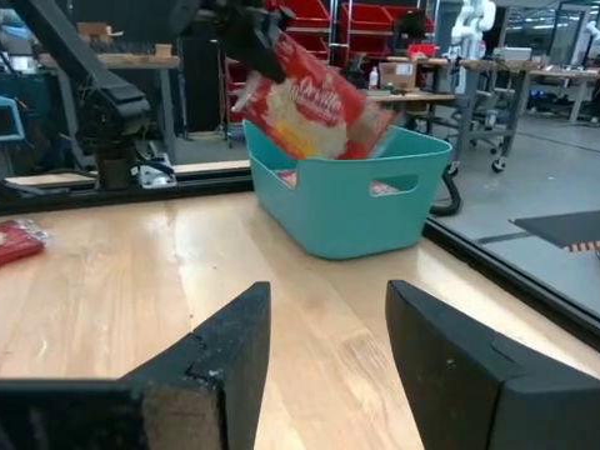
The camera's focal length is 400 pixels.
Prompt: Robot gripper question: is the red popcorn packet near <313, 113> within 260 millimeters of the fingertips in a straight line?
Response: no

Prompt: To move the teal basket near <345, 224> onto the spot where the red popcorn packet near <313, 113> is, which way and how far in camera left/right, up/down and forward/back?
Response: left: 33 millimeters, up: 122 millimeters, forward: 19 millimeters

